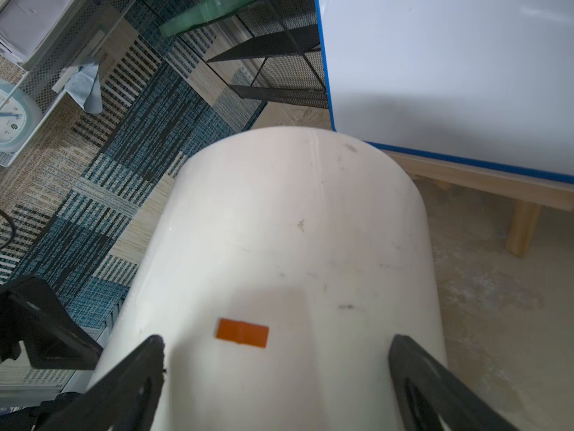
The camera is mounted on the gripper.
Distance of the point at (x=467, y=98) from the lens? Use centimeters.
=> about 20.7 cm
The point at (x=325, y=247) — depth? Use centimeters.
=> about 11.1 cm
From the camera, how far is the point at (x=271, y=290)? Use centimeters.
=> about 10.2 cm
How far off is the point at (x=363, y=196) from whoever took this picture? Use centimeters.
=> about 12.9 cm
From the viewpoint of this shot, is the point at (x=384, y=204) under 30 cm away? Reply YES or NO.
=> YES
How far is it from the point at (x=124, y=65) over to the point at (x=325, y=247)? Use centimeters.
=> about 63.9 cm
